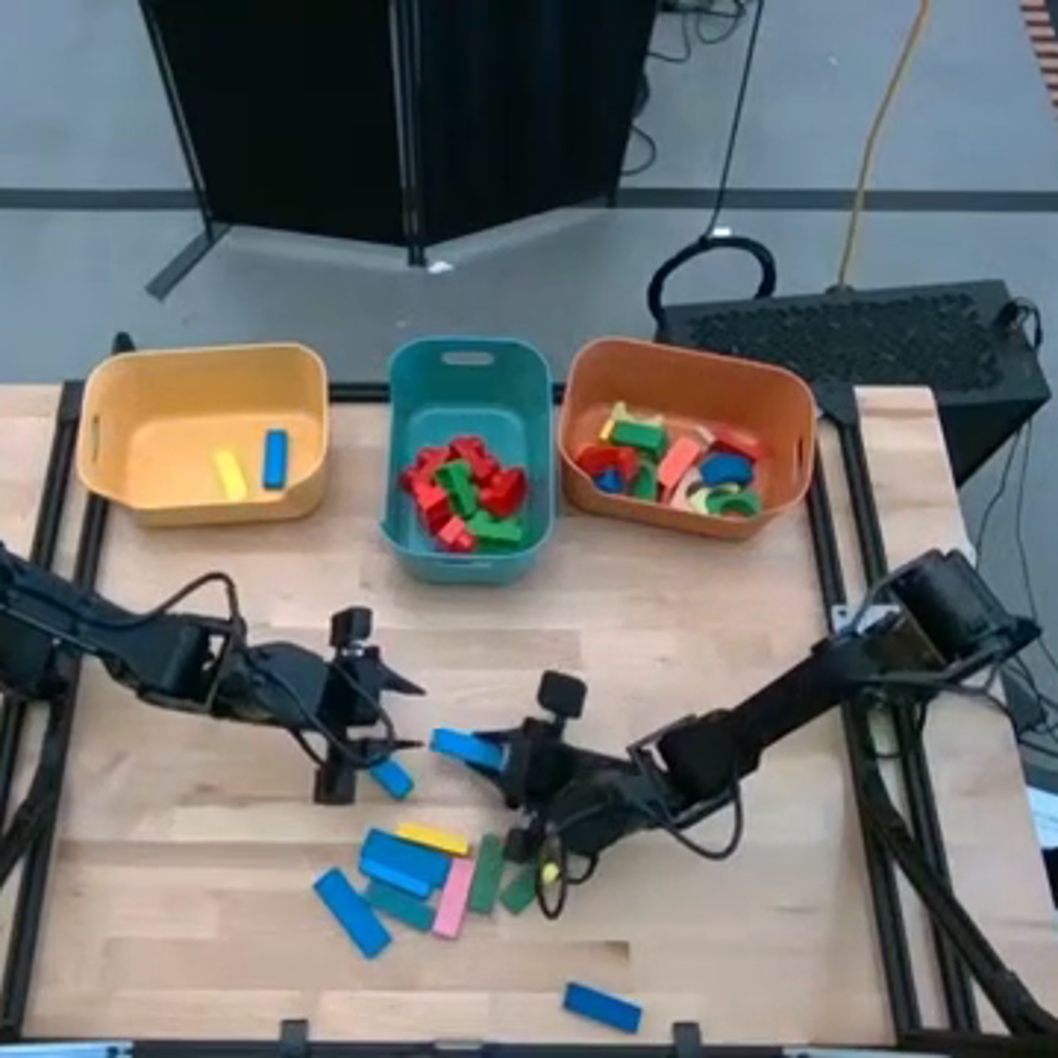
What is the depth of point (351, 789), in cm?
83.0
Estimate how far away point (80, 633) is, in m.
0.731
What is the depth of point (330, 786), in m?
0.829
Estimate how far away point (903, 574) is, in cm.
68.6
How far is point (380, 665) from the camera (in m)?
0.875
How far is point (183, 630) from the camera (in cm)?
78.8
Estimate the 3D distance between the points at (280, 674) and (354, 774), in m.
0.145
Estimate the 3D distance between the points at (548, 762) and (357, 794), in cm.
17.4
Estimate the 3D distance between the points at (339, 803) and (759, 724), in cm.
36.2
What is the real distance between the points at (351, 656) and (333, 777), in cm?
11.3
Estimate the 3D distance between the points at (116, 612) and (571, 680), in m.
0.423
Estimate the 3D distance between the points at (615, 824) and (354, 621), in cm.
29.4
